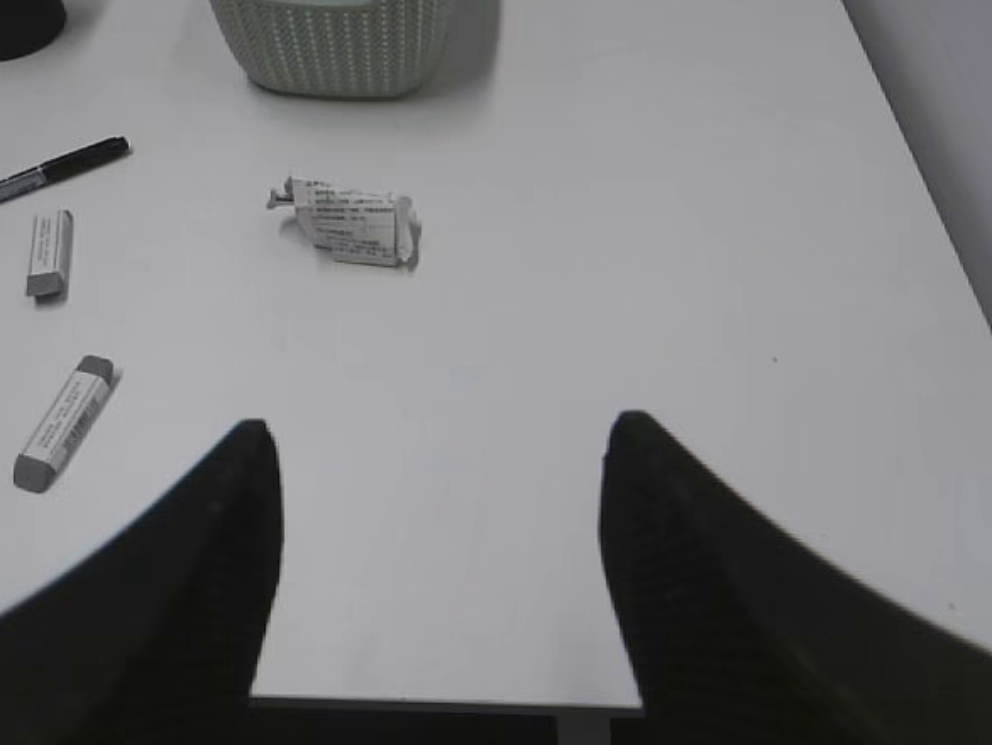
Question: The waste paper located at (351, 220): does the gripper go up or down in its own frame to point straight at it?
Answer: down

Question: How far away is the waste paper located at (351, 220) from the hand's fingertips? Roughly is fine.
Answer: 31 cm

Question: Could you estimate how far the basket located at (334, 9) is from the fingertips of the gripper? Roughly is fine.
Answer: 40 cm

